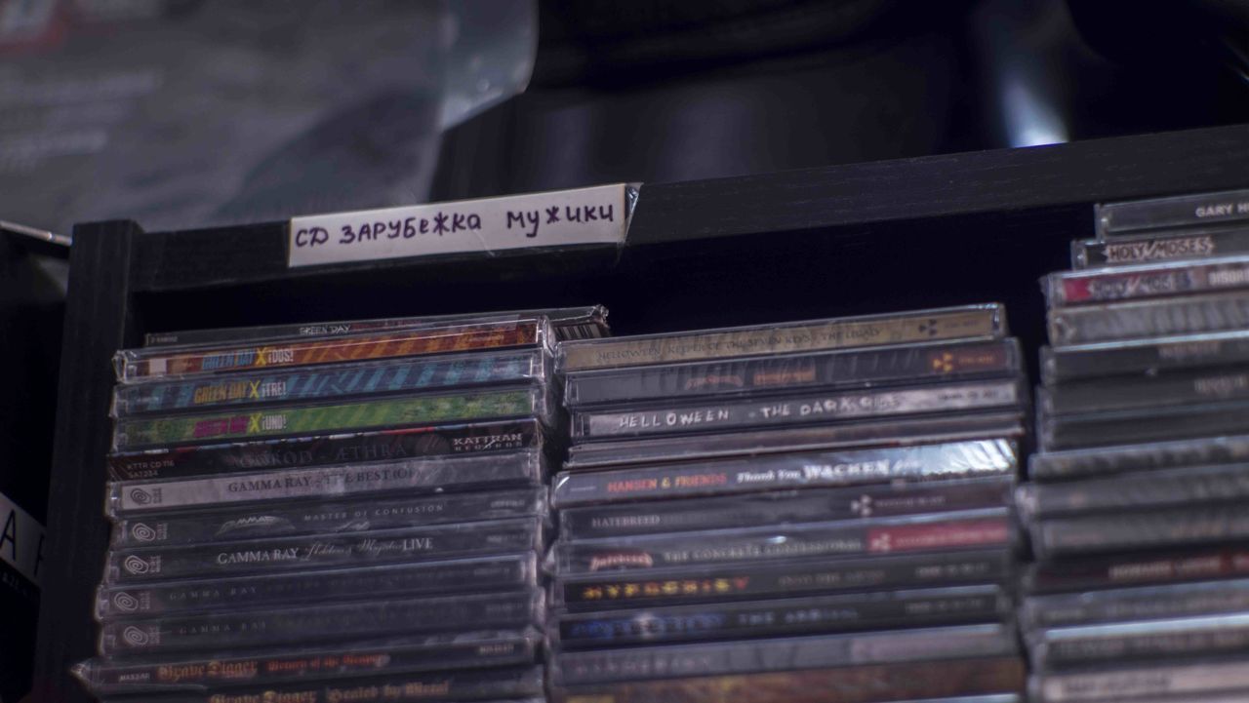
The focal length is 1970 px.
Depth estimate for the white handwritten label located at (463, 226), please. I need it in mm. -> 547
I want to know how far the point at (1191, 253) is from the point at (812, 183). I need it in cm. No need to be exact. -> 10
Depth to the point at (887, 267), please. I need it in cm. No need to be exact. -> 55
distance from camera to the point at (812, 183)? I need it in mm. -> 531
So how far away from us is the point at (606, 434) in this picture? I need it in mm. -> 516
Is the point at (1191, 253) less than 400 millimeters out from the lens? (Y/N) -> N
